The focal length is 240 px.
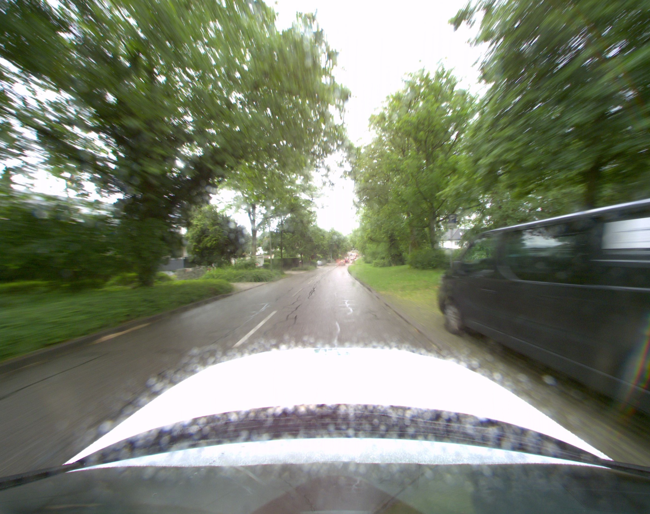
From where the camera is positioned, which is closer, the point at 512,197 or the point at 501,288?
the point at 501,288

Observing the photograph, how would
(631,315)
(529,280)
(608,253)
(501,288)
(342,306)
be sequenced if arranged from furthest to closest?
(342,306), (501,288), (529,280), (608,253), (631,315)

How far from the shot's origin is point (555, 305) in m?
2.49

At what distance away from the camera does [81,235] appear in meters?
7.79

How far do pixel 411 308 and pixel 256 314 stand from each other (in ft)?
15.0

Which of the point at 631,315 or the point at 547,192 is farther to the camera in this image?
the point at 547,192

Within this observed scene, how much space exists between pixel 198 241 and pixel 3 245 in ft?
63.9

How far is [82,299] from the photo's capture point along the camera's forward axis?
19.9 ft

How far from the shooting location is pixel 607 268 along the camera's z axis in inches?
80.2

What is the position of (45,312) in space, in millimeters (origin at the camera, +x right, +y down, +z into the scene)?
(-6128, 1207, 5245)

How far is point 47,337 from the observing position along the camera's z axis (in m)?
4.61

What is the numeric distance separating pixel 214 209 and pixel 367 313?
73.2 ft

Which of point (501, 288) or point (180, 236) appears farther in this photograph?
point (180, 236)

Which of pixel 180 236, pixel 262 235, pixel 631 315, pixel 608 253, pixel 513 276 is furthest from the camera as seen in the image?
pixel 262 235

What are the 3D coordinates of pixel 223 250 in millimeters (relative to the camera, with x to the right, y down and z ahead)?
(-12810, -628, 29366)

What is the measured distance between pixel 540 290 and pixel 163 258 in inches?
500

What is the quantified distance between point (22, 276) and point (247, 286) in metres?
9.82

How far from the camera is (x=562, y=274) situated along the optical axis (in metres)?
2.40

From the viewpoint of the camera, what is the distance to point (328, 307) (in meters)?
7.69

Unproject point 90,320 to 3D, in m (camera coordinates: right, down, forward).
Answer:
(-5.49, 1.46, 5.59)

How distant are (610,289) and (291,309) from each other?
6.67 metres

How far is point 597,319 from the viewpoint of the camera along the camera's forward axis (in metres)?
2.12

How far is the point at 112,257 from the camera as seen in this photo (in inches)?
358
